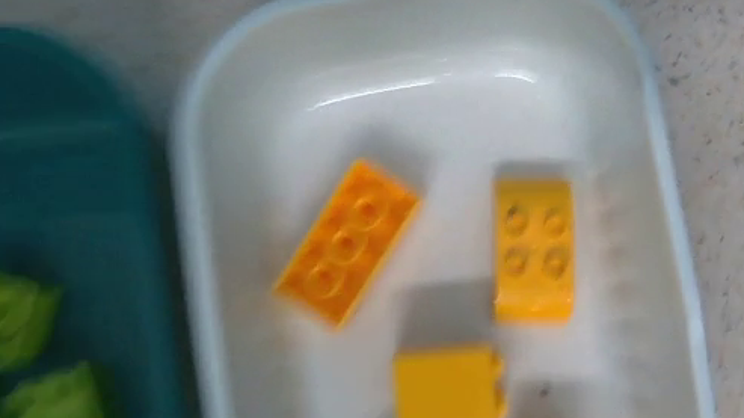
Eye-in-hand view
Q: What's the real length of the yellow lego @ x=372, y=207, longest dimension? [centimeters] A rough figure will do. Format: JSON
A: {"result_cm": 6}
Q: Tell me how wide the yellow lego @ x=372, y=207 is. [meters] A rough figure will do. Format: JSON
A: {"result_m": 0.03}
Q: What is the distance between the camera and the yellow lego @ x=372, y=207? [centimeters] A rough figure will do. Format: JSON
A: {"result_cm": 24}
